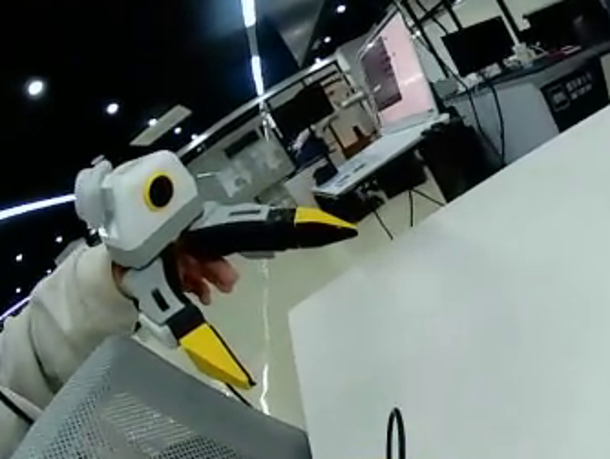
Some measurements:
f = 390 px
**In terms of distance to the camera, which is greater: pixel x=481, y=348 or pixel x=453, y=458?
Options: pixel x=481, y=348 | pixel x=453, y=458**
pixel x=481, y=348

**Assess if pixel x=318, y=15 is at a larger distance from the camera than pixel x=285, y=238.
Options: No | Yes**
Yes

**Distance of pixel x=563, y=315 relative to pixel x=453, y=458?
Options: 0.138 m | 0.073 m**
0.138 m

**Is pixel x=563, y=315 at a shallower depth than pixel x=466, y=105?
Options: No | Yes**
Yes

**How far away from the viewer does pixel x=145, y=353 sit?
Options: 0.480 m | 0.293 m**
0.293 m

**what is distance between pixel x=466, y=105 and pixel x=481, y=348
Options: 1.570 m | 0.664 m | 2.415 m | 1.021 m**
2.415 m

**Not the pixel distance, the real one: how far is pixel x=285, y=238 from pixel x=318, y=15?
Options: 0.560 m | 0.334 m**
0.560 m

